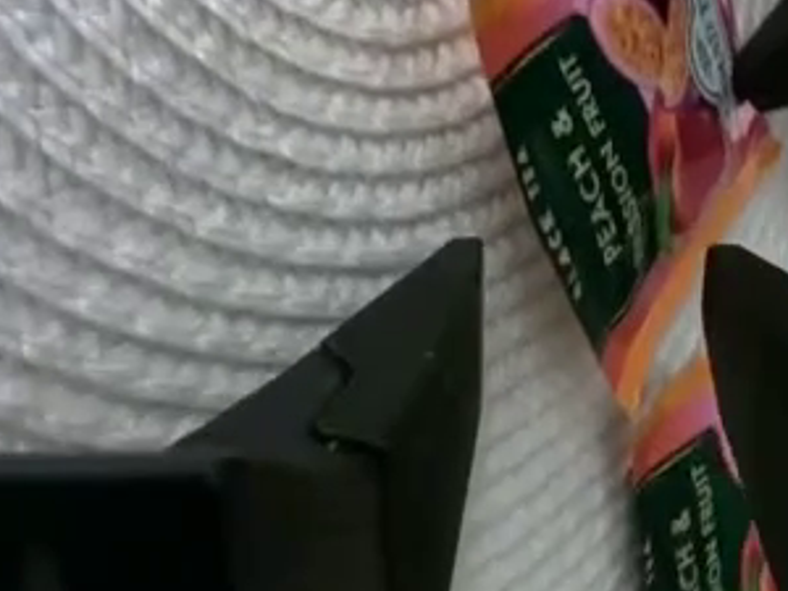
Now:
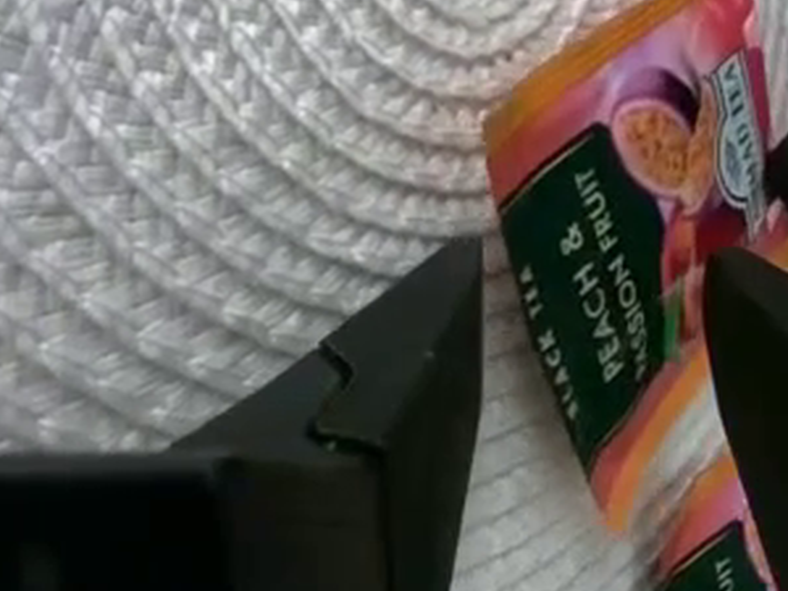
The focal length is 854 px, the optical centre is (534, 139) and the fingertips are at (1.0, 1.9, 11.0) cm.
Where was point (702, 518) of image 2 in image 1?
[677, 424]
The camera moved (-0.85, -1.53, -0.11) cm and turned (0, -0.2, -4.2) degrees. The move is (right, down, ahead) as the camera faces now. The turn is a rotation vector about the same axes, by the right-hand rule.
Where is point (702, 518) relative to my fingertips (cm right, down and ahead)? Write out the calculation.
In image 1: (677, 424)
Lens distortion: small
Without the rotation = (677, 424) rotated by (0, 0.2, 4.2) degrees = (659, 434)
Disparity in y = 434 − 518 = -84 px
Pixels from centre = 434 − 139 = 295 px
Depth = (focal length × move down − pixels from centre × move ahead) / disparity = (854 × (-1.53) − 295 × (-0.11)) / (-84) = (-1306.62 − (-32.45)) / (-84) = -1274.17 / (-84) = 15.2 cm
Right of the camera = (x − centre x) × depth / focal length = (702 − 534) × 15.2 / 854 = 3.0 cm
Down from the camera = (y − centre y) × depth / focal length = (518 − 139) × 15.2 / 854 = 6.7 cm
Offset = (right, down, depth) − fingertips = (3.0, 6.7, 15.2) − (1.0, 1.9, 11.0) = (2.0, 4.8, 4.2) cm
Is that point where the fingertips would close? no
